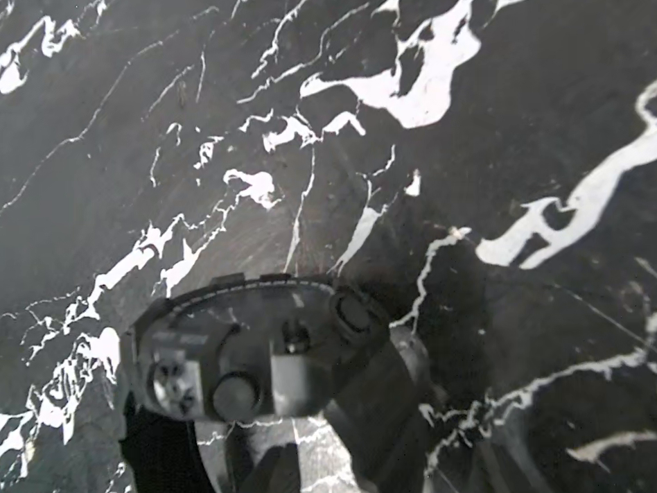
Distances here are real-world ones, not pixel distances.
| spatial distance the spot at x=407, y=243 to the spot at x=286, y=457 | 6 cm |
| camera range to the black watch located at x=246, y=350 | 9 cm |
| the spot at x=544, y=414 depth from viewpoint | 11 cm |
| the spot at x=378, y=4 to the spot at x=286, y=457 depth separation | 4 cm |
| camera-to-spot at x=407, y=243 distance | 13 cm |
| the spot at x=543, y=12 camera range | 11 cm |
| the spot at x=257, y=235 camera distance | 15 cm |
